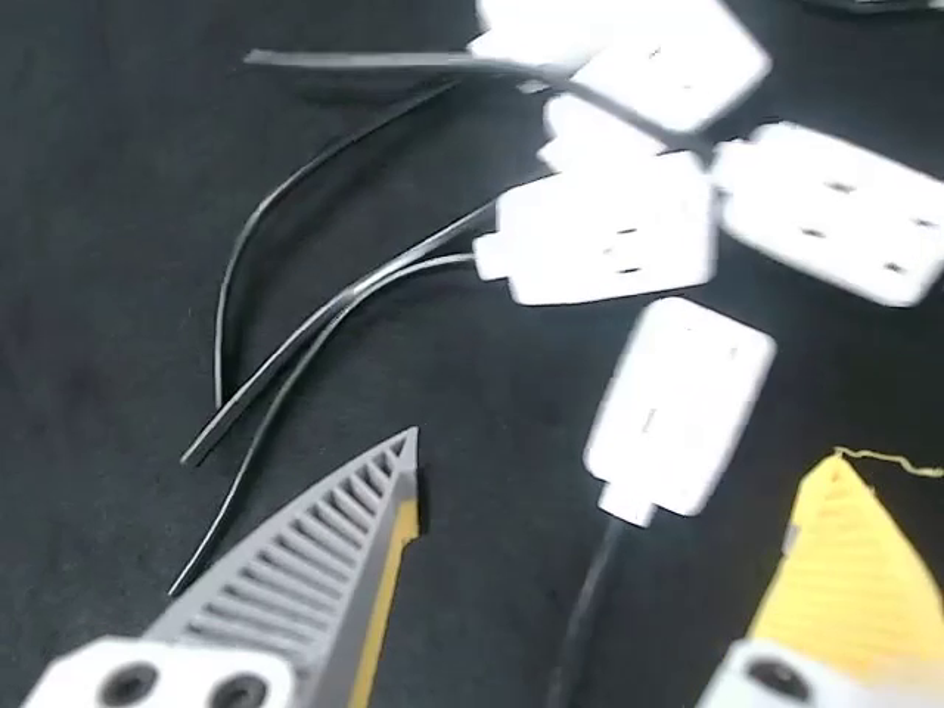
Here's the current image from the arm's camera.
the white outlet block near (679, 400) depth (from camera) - 7 inches
